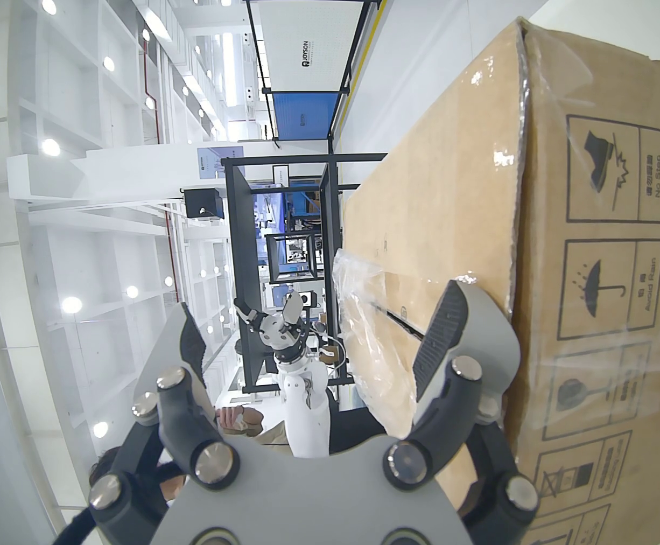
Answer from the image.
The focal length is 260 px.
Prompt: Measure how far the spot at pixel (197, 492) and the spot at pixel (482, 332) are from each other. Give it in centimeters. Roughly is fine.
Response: Approximately 8 centimeters.

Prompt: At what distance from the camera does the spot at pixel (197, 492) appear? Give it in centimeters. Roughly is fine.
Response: I'd say 5 centimeters.

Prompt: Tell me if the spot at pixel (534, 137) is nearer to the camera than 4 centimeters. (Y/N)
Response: N.

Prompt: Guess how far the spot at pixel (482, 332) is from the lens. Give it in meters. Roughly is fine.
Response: The camera is 0.08 meters from the spot at pixel (482, 332).

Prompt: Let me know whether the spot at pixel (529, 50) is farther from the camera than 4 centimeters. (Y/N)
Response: Y.

